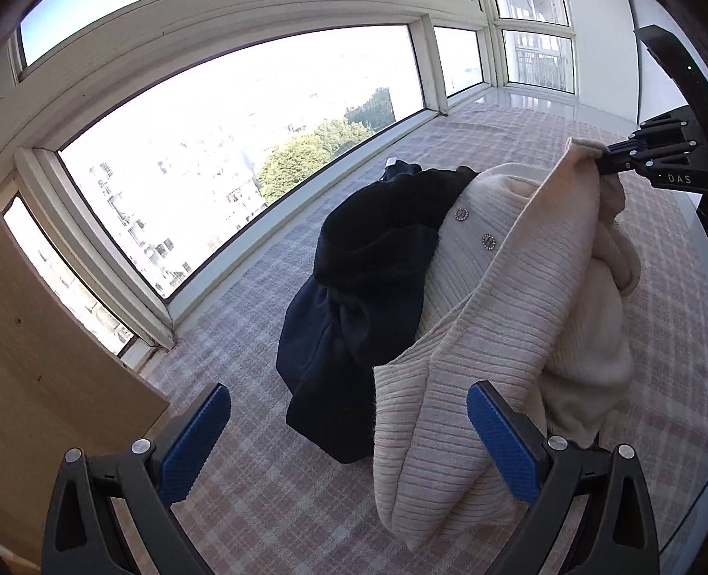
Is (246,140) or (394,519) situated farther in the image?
(246,140)

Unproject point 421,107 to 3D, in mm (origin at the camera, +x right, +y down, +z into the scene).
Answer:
(201, -535, 706)

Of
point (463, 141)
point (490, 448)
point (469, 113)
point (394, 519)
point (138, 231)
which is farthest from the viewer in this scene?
point (469, 113)

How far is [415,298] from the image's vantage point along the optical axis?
175 mm

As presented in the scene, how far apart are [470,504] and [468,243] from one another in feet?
0.518

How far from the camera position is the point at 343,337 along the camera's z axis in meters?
0.199

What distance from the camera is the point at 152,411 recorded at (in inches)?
9.77

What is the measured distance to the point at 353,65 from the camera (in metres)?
0.473

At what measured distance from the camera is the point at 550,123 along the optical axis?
0.573m

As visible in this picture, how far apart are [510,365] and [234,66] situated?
0.490 m

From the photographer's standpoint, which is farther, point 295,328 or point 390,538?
point 295,328

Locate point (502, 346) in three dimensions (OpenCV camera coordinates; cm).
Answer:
(7.4, 2.9, 12.6)

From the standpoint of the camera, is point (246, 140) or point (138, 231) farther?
point (246, 140)

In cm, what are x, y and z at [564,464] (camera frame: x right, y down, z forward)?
(5.7, 4.7, 4.9)

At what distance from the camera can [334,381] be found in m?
0.181

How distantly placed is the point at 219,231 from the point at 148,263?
125 millimetres

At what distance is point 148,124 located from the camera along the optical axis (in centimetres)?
25.3

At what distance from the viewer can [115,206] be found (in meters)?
0.261

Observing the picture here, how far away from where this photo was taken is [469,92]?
855 mm

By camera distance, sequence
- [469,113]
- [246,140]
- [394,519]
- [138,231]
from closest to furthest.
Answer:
[394,519], [138,231], [246,140], [469,113]

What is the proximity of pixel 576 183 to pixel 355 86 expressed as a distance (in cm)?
53.5

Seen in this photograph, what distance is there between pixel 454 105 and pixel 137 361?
41.69 inches

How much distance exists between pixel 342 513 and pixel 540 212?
0.252 m
